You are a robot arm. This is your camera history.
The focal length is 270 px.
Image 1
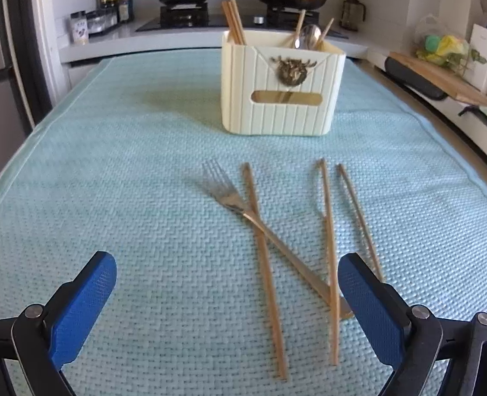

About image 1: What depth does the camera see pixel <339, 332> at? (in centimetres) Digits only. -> 17.3
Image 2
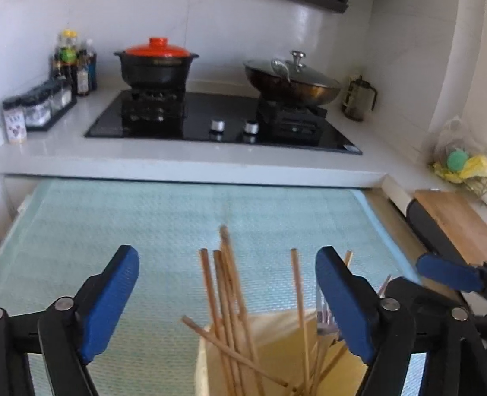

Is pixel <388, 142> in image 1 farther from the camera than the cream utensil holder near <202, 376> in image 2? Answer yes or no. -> yes
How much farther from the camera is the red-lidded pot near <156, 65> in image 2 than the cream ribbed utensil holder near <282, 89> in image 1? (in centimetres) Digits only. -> 29.5
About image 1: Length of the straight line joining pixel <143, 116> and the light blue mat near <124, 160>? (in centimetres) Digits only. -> 11.5
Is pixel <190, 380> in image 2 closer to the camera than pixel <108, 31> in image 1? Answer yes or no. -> yes
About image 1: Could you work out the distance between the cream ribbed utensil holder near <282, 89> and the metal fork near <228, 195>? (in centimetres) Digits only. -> 15.3
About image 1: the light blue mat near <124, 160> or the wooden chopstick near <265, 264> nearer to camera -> wooden chopstick
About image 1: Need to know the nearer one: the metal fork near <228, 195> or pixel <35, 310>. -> pixel <35, 310>
